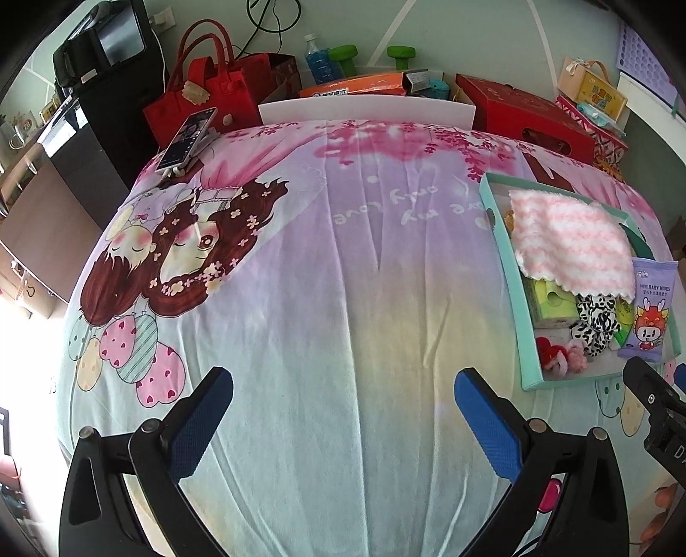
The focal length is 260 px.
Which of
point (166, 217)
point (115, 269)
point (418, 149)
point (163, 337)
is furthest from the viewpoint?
point (418, 149)

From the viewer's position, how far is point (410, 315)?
19.6cm

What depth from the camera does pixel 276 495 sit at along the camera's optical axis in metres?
0.138

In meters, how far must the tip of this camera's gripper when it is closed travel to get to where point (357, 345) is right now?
0.059

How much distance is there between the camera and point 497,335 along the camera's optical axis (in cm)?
18.1

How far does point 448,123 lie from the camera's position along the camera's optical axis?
0.373 m

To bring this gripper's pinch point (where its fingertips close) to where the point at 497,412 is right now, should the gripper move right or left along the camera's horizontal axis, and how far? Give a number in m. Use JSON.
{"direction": "right", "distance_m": 0.052}

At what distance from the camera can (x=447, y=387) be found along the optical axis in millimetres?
167

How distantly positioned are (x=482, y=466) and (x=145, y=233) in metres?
0.427

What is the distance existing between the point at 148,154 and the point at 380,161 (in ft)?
1.920

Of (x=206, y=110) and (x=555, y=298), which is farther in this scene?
(x=206, y=110)

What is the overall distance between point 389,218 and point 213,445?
25.3cm

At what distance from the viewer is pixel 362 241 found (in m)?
0.236

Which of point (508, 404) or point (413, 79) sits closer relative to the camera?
point (508, 404)

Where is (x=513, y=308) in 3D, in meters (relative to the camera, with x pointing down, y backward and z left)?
(0.011, -0.186, -0.144)

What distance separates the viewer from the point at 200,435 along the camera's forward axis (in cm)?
7.2

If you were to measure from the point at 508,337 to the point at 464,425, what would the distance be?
7.9cm

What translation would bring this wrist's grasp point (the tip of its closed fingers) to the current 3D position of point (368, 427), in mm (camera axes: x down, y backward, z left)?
(53, -29, -18)

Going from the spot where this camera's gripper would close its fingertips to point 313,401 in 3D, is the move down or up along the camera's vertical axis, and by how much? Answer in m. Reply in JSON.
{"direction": "down", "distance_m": 0.039}

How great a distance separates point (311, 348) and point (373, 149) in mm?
277

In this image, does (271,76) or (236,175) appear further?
(271,76)

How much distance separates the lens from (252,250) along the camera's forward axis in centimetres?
24.2

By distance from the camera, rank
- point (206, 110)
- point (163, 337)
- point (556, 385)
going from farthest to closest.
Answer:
point (206, 110) → point (163, 337) → point (556, 385)

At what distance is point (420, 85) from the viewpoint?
0.377 metres

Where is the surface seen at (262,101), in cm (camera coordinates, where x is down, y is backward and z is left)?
(-38.8, -40.6, 15.9)

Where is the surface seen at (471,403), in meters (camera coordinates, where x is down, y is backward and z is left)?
(0.043, -0.088, -0.051)

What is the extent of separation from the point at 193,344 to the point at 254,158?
0.276m
